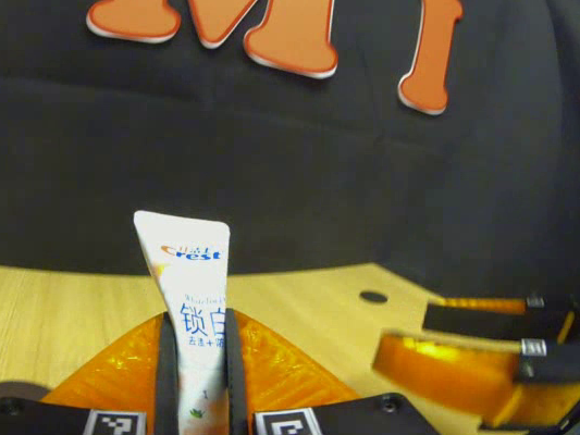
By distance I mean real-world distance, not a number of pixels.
Prompt: How far does point (306, 140) sit from point (472, 19)?
Response: The estimated distance from point (306, 140) to point (472, 19) is 62.2 centimeters.

Prompt: What is the depth value of point (15, 157)?
Response: The camera sees point (15, 157) at a depth of 35.4 centimeters.

Prompt: how far away is point (472, 19) from the camera in this shot
Response: Looking through the camera, point (472, 19) is about 66.0 centimeters away.

Prompt: What's the camera depth reading for point (306, 140)?
Response: By my estimate, point (306, 140) is 56.2 centimeters from the camera.

Prompt: I'd like the distance from the camera to point (26, 117).
Response: Looking through the camera, point (26, 117) is about 34.1 centimeters away.

Prompt: What's the depth to point (138, 208)?
Response: The camera sees point (138, 208) at a depth of 47.6 centimeters.

Prompt: What's the depth of point (41, 204) in this frame?
Response: The z-distance from the camera to point (41, 204) is 40.1 centimeters.

